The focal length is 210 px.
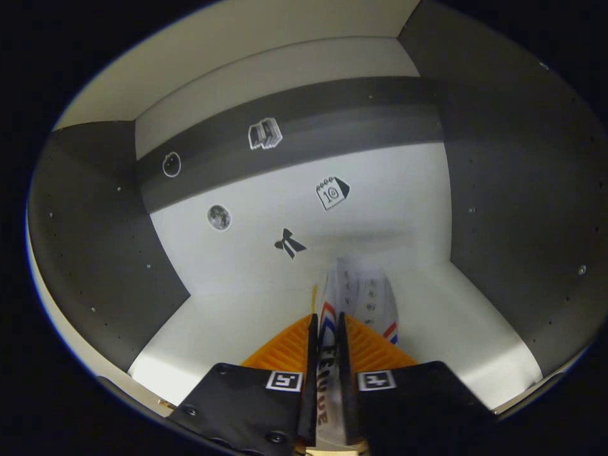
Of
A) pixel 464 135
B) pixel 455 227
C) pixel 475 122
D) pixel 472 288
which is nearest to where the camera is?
pixel 475 122

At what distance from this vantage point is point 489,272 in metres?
0.147

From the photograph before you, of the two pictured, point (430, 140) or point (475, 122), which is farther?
point (430, 140)

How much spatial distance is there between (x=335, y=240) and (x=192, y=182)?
0.760 ft

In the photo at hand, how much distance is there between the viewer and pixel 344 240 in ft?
0.862

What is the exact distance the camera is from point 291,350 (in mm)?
94

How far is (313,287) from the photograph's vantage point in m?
0.293

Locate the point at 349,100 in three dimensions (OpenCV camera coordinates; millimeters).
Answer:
(50, -181, 200)

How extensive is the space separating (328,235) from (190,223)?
217mm

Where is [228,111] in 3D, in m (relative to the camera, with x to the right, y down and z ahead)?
(-0.111, -0.182, 0.224)

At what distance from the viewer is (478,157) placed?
5.37 inches

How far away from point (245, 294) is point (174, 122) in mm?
353

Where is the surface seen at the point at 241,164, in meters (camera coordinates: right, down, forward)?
(-0.084, -0.095, 0.247)

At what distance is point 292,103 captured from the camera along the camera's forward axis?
211mm

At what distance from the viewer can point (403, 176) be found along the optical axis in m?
0.224

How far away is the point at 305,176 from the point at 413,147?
14.5cm

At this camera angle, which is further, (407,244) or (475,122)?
(407,244)

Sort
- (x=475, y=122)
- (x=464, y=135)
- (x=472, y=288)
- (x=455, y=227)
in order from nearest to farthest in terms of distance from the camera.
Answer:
1. (x=475, y=122)
2. (x=464, y=135)
3. (x=472, y=288)
4. (x=455, y=227)

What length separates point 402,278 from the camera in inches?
10.01

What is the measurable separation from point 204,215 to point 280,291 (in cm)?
17.7

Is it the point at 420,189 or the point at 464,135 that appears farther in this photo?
the point at 420,189

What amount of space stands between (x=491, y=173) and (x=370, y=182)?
14.6 cm

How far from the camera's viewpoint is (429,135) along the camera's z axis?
19.9cm
